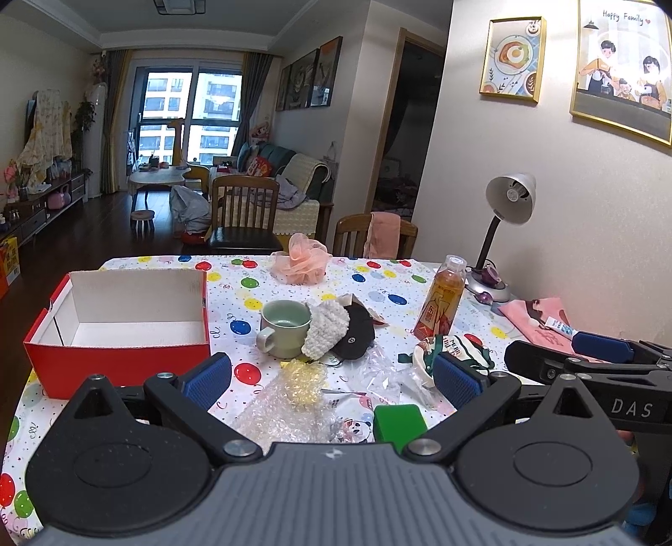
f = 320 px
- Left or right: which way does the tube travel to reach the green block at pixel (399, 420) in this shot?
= left
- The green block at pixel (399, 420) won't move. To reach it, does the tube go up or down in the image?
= down
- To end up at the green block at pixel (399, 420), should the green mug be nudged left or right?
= right
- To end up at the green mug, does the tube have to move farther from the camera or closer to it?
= closer
